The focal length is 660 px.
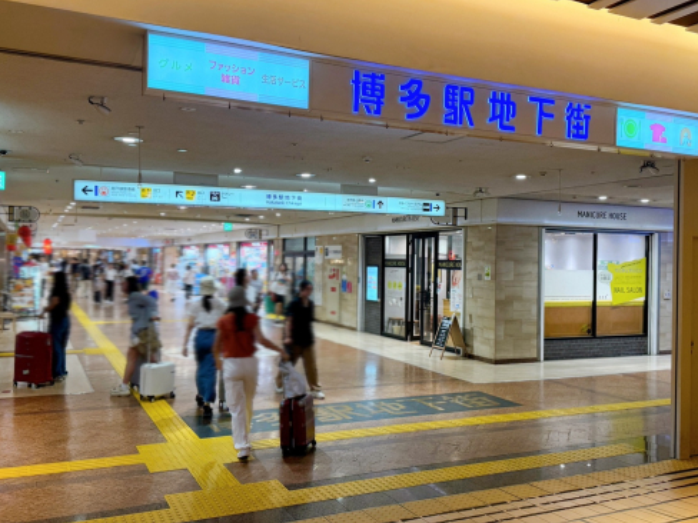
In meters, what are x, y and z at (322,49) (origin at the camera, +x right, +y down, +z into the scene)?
(-0.15, -1.24, 3.83)

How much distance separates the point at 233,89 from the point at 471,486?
3.72 m

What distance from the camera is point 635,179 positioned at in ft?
30.3

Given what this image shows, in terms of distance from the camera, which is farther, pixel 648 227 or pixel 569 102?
pixel 648 227

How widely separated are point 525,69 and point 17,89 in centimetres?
395

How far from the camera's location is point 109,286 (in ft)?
56.2

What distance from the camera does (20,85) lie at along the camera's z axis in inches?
204

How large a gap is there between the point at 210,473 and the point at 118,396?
3.57 m

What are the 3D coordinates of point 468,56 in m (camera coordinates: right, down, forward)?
(0.79, -1.35, 4.28)

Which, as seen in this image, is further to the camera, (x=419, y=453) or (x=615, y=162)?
(x=615, y=162)

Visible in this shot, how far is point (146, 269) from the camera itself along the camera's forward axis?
832 centimetres

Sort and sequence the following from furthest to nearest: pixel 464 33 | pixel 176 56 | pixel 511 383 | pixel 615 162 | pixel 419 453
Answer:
pixel 511 383, pixel 615 162, pixel 419 453, pixel 464 33, pixel 176 56

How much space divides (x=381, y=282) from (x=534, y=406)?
838 centimetres

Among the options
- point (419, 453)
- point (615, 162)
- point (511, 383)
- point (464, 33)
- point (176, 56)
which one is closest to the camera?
point (176, 56)

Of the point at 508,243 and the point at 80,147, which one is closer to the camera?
the point at 80,147

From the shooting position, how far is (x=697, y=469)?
600cm

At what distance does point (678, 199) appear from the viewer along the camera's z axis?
6278mm

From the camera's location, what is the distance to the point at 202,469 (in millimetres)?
5754

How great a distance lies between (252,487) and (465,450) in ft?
7.30

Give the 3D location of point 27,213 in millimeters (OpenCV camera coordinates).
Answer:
(-5785, -867, 12060)

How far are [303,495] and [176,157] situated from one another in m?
5.09

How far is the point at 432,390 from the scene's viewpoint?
31.3 feet

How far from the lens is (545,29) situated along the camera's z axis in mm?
4572
